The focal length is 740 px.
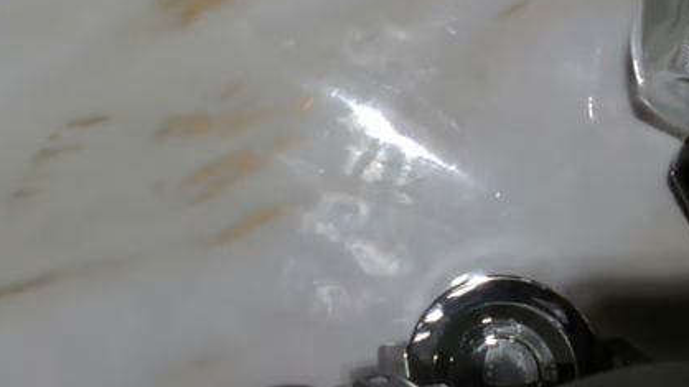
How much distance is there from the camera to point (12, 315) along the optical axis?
0.250 m

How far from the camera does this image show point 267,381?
0.235 m

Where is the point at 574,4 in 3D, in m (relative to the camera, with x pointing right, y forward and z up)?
(0.070, 0.224, 0.058)

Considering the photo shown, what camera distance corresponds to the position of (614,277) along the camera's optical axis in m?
0.220

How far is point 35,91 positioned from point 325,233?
10.8 cm

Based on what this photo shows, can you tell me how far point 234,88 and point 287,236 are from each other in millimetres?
51

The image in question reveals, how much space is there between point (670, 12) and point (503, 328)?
0.305 ft

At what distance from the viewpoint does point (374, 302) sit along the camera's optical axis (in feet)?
0.757

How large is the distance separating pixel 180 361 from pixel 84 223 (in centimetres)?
5.5

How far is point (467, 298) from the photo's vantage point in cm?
20.3

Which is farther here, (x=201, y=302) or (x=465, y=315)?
(x=201, y=302)

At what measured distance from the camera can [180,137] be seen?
9.57 inches

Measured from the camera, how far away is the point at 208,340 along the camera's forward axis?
239 mm

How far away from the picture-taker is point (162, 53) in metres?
0.245

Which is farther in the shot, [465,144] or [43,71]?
[43,71]

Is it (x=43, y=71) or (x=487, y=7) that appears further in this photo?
(x=43, y=71)

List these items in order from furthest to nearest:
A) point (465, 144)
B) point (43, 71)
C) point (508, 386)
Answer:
1. point (43, 71)
2. point (465, 144)
3. point (508, 386)

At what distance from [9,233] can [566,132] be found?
18.2cm

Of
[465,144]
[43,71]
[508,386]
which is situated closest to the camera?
[508,386]

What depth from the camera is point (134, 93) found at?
246mm

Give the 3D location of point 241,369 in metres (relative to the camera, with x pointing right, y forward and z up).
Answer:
(-0.032, 0.237, -0.055)

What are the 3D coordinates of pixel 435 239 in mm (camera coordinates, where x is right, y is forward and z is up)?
(28, 229, -14)

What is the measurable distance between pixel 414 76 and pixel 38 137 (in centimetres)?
12.5
